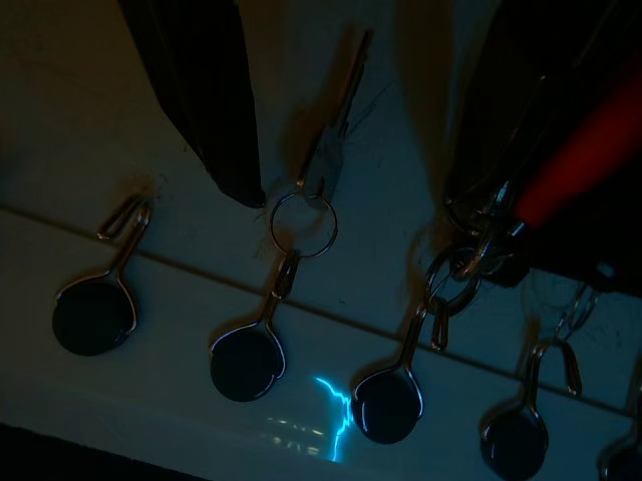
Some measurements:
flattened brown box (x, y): not in view
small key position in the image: (327, 148)
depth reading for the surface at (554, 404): 11.7 cm
